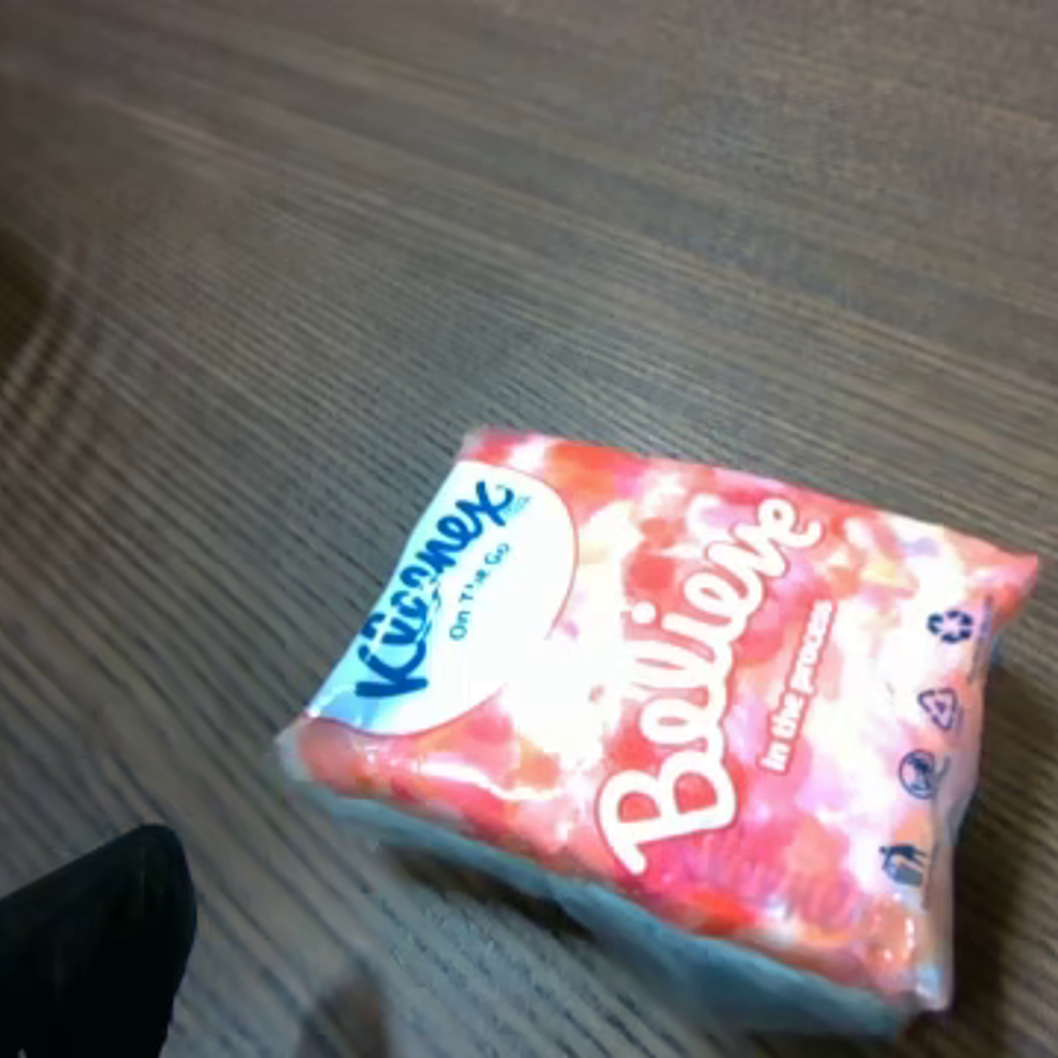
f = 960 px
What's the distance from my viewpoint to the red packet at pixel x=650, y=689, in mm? Approximately 97 mm.
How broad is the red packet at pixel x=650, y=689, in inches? Looks like 2.6 in.
